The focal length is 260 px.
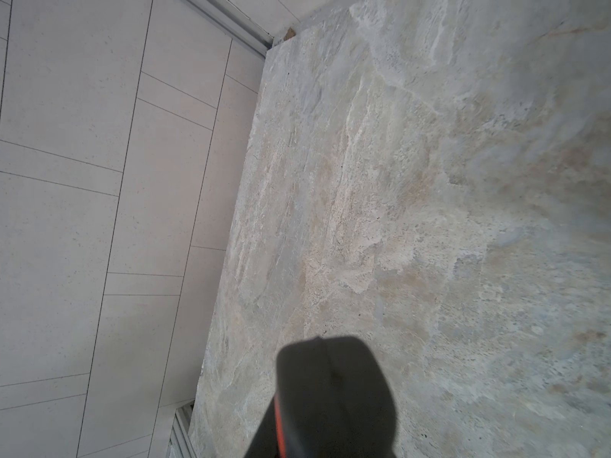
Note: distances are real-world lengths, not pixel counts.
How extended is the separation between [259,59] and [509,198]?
499mm

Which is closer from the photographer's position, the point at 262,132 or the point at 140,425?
the point at 262,132

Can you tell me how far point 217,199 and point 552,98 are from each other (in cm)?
50.2

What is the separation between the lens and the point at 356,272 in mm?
262

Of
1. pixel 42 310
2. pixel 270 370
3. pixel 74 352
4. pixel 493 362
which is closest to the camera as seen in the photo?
pixel 493 362

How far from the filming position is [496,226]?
0.176 meters

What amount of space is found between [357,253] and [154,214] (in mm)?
392

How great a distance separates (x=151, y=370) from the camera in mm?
531

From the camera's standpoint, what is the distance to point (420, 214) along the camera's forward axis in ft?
0.719

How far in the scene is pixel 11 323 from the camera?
1.297 feet

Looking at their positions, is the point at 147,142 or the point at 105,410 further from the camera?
the point at 105,410

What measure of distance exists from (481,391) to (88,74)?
0.577m

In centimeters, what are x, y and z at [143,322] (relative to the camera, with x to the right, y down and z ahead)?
(-31.2, 17.0, 50.3)

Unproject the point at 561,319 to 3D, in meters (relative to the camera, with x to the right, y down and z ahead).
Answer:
(0.154, 0.051, 0.145)

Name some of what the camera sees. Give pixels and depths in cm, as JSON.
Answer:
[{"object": "tiled wall", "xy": [60, 199], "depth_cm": 40.2}]

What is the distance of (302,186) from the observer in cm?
34.5

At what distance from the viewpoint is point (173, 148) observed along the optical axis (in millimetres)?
474

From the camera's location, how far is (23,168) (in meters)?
0.374
